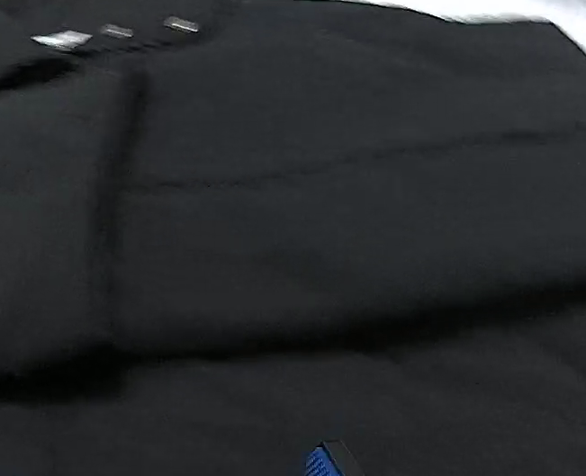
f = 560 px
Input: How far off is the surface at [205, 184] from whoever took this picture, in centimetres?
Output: 22.7 centimetres
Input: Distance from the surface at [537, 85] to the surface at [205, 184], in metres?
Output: 0.181 metres
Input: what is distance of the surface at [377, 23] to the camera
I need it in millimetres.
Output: 335 millimetres
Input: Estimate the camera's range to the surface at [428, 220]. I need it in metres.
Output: 0.204 metres
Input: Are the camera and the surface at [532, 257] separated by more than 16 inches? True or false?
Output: False
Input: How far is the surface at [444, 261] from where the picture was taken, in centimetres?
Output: 19.3 centimetres
